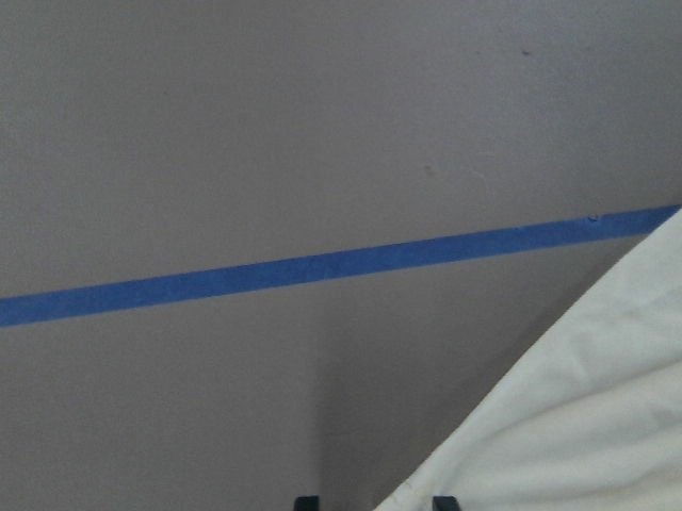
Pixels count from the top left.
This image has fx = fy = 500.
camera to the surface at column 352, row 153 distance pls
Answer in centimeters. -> About 19.5 cm
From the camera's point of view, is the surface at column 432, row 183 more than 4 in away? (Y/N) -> Y
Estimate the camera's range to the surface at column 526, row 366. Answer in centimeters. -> About 17.5 cm
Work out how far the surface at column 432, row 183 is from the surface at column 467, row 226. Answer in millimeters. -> About 22 mm
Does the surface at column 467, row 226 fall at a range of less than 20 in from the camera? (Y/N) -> Y
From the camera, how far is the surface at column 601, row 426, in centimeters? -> About 17.3 cm
